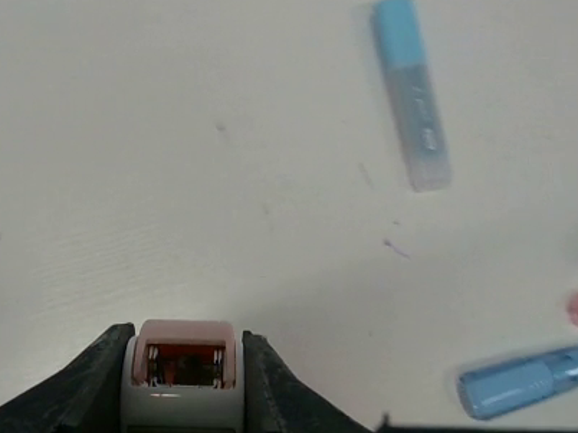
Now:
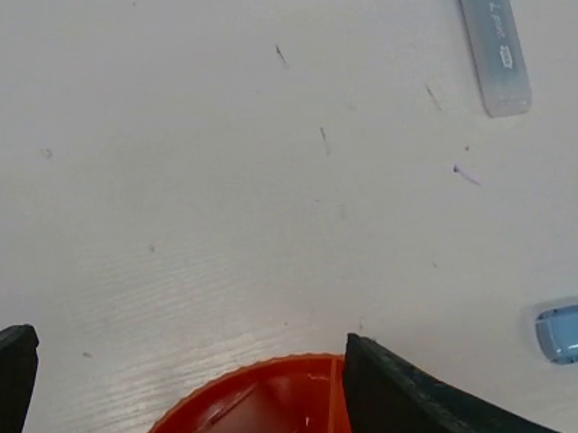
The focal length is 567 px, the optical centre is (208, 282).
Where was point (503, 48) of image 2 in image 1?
[427, 130]
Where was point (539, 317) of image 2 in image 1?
[460, 378]
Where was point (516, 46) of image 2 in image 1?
[438, 128]
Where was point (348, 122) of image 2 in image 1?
[289, 199]
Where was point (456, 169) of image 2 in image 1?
[387, 242]
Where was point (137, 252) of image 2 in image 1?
[94, 332]
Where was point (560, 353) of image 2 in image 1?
[476, 409]
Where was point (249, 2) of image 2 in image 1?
[192, 77]
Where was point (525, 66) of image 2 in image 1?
[445, 146]
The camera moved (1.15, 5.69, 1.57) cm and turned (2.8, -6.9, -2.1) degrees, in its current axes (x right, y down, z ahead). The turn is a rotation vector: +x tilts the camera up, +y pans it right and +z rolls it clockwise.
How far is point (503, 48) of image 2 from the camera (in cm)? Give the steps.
Same point in image 1: (427, 130)
Lens distortion: small
Without the rotation = (427, 130) rotated by (-2.8, 6.9, 2.1) degrees = (512, 161)
Disparity in y = 161 − 48 = 113 px
Pixels from centre = 161 − 282 = -121 px
Depth = (focal length × move down − pixels from centre × move ahead) ÷ disparity = (567 × 5.69 − (-121) × 1.57) ÷ 113 = (3226.23 − (-189.97)) ÷ 113 = 3416.2 ÷ 113 = 30.2 cm
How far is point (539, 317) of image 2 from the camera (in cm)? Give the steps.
Same point in image 1: (460, 378)
Lens distortion: small
Without the rotation = (460, 378) rotated by (-2.8, 6.9, 2.1) degrees = (545, 425)
Disparity in y = 425 − 317 = 108 px
Pixels from centre = 425 − 282 = 143 px
Depth = (focal length × move down − pixels from centre × move ahead) ÷ disparity = (567 × 5.69 − 143 × 1.57) ÷ 108 = (3226.23 − 224.51) ÷ 108 = 3001.72 ÷ 108 = 27.8 cm
